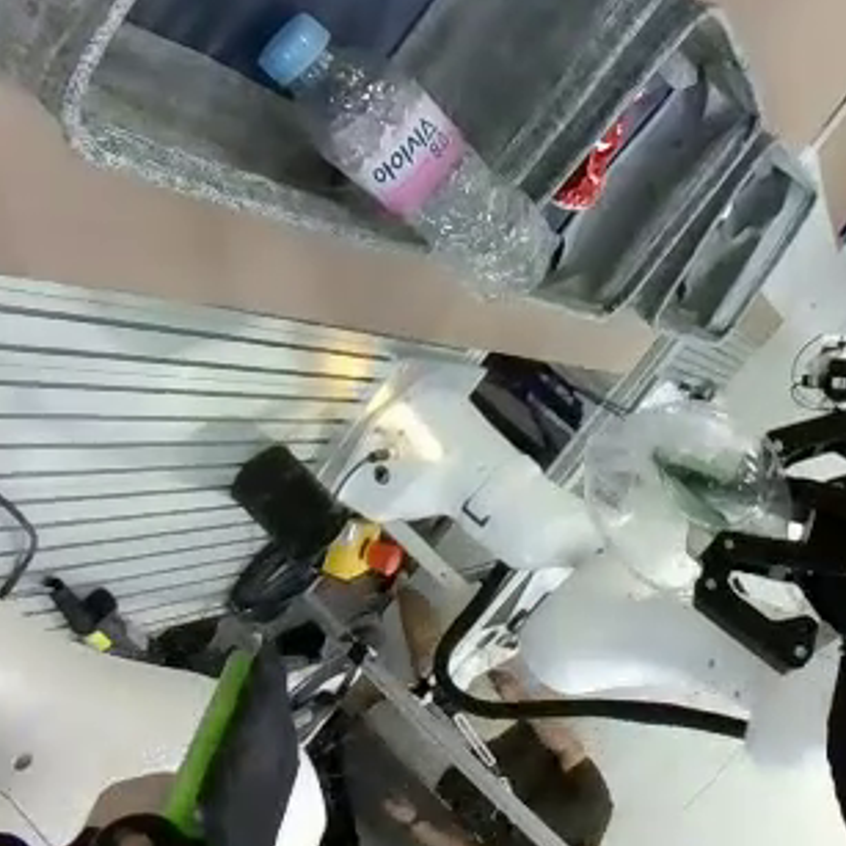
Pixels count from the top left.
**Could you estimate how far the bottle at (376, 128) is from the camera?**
418 millimetres

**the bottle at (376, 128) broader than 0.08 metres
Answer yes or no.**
no

